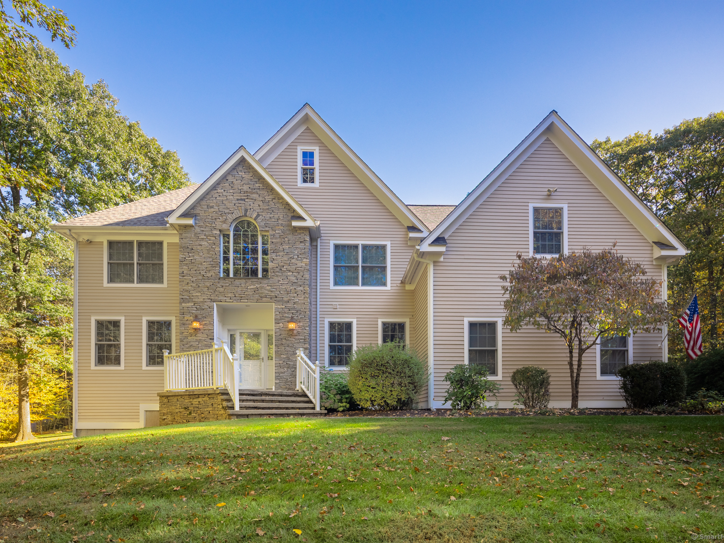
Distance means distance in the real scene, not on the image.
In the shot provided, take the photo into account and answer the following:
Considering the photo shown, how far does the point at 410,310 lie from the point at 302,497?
10747mm

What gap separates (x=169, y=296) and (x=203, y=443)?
28.1ft

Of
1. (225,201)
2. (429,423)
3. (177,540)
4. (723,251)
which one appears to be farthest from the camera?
(723,251)

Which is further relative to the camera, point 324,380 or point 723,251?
point 723,251

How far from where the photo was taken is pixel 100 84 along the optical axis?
80.3 ft

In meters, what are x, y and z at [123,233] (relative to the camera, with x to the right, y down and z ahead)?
(-7.63, -1.22, 15.02)

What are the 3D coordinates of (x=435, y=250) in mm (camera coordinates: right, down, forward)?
(1940, -553, 12258)

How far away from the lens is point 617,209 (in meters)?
13.1

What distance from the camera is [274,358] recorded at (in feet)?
45.4

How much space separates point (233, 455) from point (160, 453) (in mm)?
1235

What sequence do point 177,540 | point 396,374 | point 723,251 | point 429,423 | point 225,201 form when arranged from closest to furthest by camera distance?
point 177,540
point 429,423
point 396,374
point 225,201
point 723,251

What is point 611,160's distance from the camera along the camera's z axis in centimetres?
2525

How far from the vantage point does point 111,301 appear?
1514 cm

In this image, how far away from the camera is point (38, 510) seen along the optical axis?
4.94 m

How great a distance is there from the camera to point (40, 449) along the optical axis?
28.1 ft

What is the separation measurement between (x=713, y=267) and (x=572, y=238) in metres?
13.9

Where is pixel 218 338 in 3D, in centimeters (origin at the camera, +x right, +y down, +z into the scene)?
(-440, 204, 1434)

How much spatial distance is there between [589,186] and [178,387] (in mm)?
12859

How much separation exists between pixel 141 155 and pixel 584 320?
2385cm

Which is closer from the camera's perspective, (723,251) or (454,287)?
(454,287)

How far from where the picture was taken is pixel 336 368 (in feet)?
48.9

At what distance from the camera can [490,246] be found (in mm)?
12956

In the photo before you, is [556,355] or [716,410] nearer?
[716,410]
